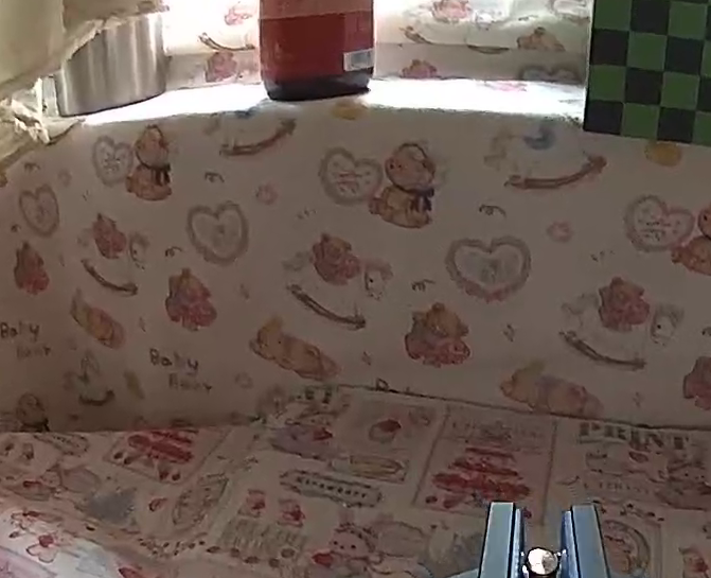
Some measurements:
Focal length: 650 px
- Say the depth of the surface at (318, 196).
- about 0.287m
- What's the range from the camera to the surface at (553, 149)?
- about 0.244m
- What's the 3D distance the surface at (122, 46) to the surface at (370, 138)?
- about 0.184m
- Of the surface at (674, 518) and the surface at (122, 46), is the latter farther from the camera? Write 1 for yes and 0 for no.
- 1
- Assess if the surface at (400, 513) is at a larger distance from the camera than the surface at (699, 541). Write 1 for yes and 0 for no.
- 1
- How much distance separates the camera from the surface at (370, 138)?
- about 0.270m
